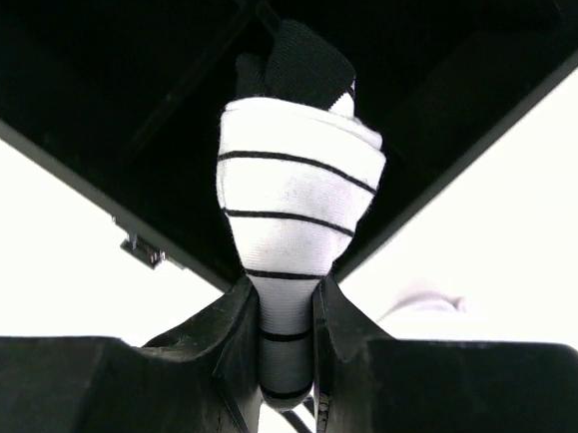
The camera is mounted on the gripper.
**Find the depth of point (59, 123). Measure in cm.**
13.4 centimeters

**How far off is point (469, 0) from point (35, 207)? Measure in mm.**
230 millimeters

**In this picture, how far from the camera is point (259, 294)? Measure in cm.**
10.8 centimeters

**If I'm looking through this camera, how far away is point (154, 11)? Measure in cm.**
17.1 centimeters

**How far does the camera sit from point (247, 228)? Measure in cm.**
10.9 centimeters

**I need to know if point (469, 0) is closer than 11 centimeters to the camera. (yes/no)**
no

